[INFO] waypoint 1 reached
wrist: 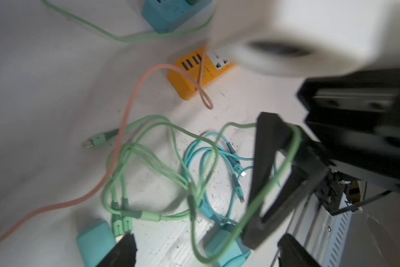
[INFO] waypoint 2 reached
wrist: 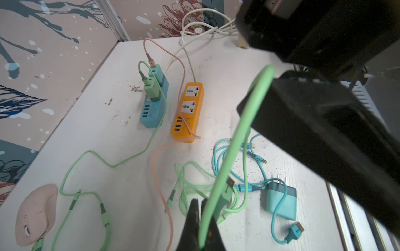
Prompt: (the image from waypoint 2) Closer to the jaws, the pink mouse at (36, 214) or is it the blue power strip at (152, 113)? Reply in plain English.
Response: The fingertips lie closer to one of the pink mouse at (36, 214) and the blue power strip at (152, 113): the blue power strip.

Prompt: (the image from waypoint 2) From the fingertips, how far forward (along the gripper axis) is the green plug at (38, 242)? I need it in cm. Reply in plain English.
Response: The remaining forward travel before the fingers are even with the green plug at (38, 242) is 8.5 cm.

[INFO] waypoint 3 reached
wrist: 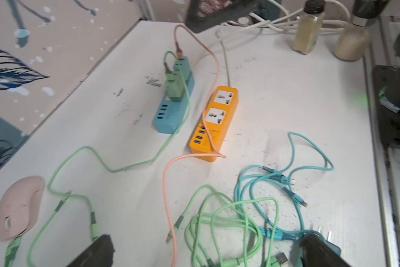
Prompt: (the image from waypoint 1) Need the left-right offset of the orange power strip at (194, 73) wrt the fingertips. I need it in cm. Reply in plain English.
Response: The arm's lateral step to align the jaws with the orange power strip at (194, 73) is 1.6 cm to the left.

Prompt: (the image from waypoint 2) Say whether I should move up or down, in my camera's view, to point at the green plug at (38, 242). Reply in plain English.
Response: To face the green plug at (38, 242) head-on, the arm should shift in its camera frame down.

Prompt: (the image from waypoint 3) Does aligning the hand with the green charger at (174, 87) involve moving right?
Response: no

